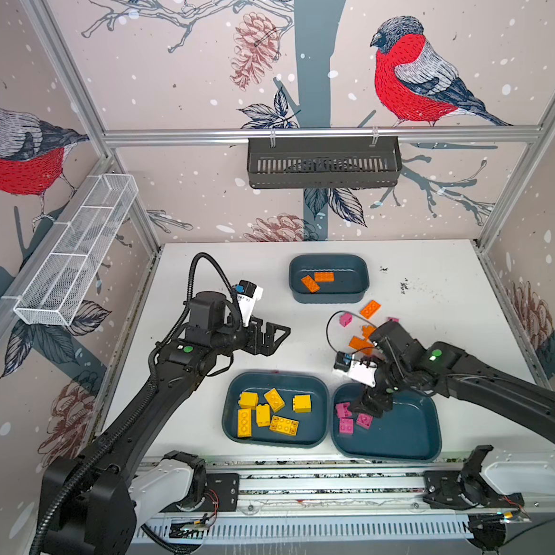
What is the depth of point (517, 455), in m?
0.60
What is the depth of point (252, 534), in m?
0.70
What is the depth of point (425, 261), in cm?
122.5
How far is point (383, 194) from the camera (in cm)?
115.5
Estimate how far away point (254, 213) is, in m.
1.19
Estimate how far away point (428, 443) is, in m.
0.80
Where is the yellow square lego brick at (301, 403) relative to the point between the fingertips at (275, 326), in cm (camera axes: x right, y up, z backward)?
6.2, -19.8, -4.5
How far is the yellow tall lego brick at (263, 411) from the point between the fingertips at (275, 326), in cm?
22.0
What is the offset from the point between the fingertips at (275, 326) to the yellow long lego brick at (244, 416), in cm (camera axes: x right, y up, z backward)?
-8.0, -22.9, -4.6
